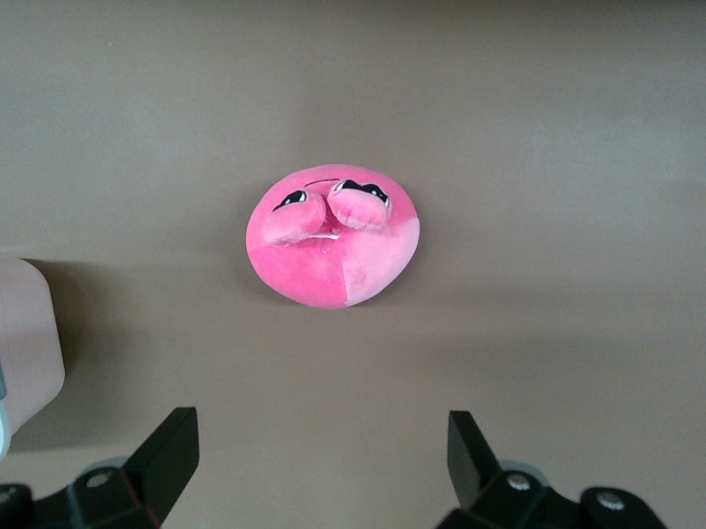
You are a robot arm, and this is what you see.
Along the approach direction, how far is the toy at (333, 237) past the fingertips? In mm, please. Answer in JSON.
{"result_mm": 238}
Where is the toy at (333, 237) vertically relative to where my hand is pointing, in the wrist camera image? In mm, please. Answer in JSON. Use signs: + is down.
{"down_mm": -59}
